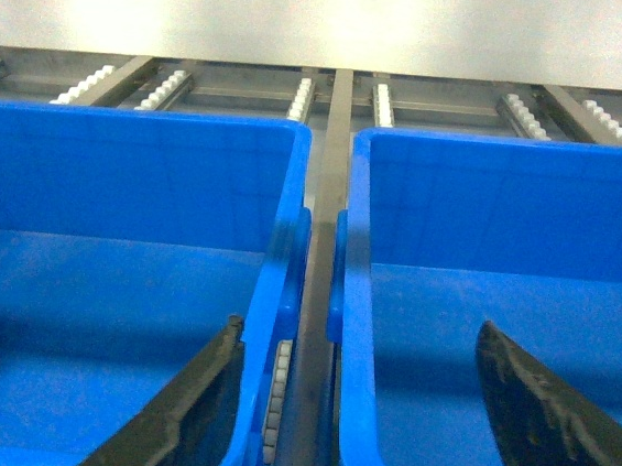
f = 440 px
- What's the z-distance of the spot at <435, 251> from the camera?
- 47.4 cm from the camera.
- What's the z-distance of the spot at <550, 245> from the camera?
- 45.7 cm from the camera.
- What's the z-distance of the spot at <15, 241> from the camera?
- 50.7 cm from the camera.
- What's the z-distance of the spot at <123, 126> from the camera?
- 41.6 cm from the camera.
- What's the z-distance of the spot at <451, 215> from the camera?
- 44.3 cm from the camera.
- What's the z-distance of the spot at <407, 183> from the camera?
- 42.5 cm from the camera.
